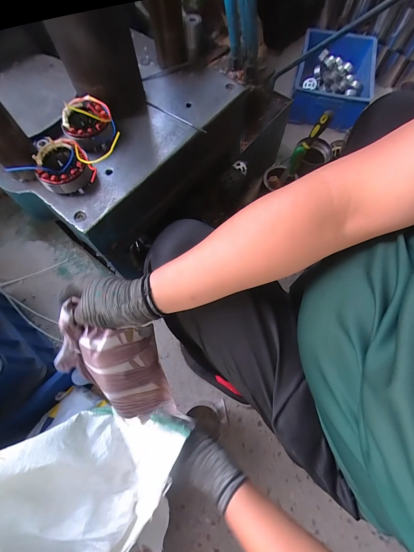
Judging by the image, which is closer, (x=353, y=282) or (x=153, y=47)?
(x=353, y=282)

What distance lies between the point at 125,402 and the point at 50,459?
0.122m

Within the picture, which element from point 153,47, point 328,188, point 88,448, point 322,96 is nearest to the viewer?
point 328,188

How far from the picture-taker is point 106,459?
392 millimetres

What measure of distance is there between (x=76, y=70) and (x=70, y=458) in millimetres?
626

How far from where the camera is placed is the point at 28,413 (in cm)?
61.5

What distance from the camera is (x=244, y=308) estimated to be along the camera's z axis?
0.379 meters

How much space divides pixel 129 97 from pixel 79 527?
740mm

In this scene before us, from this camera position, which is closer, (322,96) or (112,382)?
(112,382)

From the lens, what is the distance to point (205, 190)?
715mm

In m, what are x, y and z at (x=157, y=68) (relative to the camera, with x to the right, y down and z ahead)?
(-0.111, -0.462, 0.574)

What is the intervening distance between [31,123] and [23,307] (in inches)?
22.25

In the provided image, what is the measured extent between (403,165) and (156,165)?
0.384 m

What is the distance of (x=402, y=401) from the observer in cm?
18.0

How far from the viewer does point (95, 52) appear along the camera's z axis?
0.434 meters

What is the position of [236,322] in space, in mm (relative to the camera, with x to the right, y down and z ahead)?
(44, 69, 386)

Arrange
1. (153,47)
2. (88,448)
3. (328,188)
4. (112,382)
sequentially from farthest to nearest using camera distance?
1. (153,47)
2. (88,448)
3. (112,382)
4. (328,188)

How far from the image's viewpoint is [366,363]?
223mm

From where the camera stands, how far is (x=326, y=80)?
100.8 cm

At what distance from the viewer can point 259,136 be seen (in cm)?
74.9

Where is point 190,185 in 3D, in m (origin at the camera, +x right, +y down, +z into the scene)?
(-0.041, -0.227, 0.645)

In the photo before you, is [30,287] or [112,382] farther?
[30,287]

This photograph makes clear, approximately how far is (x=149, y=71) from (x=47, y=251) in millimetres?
670
